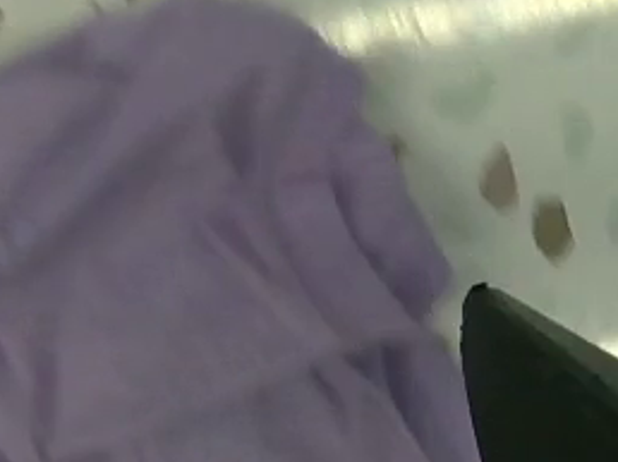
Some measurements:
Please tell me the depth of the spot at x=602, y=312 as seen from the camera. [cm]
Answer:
32.0
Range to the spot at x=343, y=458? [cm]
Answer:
33.4
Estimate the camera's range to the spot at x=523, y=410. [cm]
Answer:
12.2
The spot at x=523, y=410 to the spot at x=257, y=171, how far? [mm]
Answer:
199
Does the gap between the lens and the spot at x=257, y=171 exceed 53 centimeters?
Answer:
no
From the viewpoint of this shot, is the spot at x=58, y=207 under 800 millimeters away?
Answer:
yes
